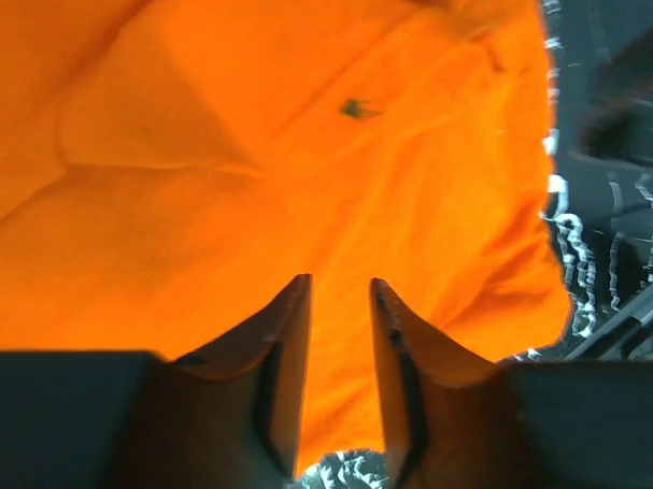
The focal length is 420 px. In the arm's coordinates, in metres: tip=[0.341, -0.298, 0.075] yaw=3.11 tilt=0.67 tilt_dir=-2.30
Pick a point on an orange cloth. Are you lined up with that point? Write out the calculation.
Orange cloth: pixel (187, 167)
Spot straight below the gripper: (285, 235)
Gap right in the picture ~ -0.041 m
Gap up in the picture ~ 0.037 m
Picture right, in the arm's axes = (cos(yaw), sin(yaw)) = (cos(3.11), sin(3.11)) = (-1.000, 0.032)
Picture up, in the arm's axes = (-sin(yaw), cos(yaw)) = (-0.032, -1.000)
Move = gap right * picture right + gap up * picture up = -0.041 * (-1.000, 0.032) + 0.037 * (-0.032, -1.000) = (0.040, -0.038) m
Target = tip + move = (0.341, -0.298) + (0.040, -0.038) = (0.381, -0.336) m
Distance to move = sqrt(0.040**2 + (-0.038)**2) = 0.055 m
Lined up (within 0.02 m)? 0.055 >= 0.02, so no
